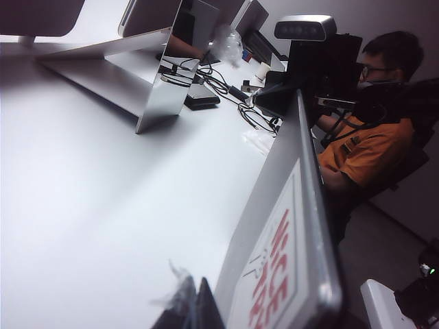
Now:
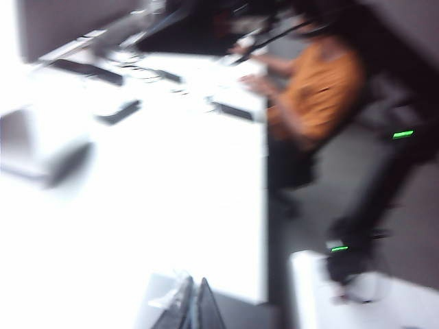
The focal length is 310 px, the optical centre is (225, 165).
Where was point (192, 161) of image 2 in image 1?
[262, 161]
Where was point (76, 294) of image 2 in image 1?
[172, 235]
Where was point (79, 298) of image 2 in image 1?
[176, 240]
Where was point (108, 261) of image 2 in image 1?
[200, 216]
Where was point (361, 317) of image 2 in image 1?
out of view
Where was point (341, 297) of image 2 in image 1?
out of view
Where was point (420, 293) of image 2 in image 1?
out of view
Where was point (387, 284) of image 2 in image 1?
out of view
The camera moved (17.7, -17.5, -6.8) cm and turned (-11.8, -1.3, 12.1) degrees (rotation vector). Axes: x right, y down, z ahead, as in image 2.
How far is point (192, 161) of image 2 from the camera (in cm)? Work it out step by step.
Match in image 1: (262, 161)
Lens distortion: small
Without the rotation = (262, 161) rotated by (11.8, 1.3, -12.1) degrees = (262, 88)
Parallax in y = 88 - 161 = -73 px
Pixels from centre = 88 - 165 = -77 px
Depth = (focal length * move down - pixels from centre * move ahead) / parallax = (310 * (-17.5) - (-77) * (-6.8)) / (-73) = (-5425 - 523.6) / (-73) = -5948.6 / (-73) = 81.5 cm
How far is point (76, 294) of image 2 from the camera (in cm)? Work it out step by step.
Match in image 1: (172, 235)
Lens distortion: small
Without the rotation = (172, 235) rotated by (11.8, 1.3, -12.1) degrees = (189, 179)
Parallax in y = 179 - 294 = -115 px
Pixels from centre = 179 - 165 = 14 px
Depth = (focal length * move down - pixels from centre * move ahead) / parallax = (310 * (-17.5) - 14 * (-6.8)) / (-115) = (-5425 - (-95.2)) / (-115) = -5329.8 / (-115) = 46.3 cm
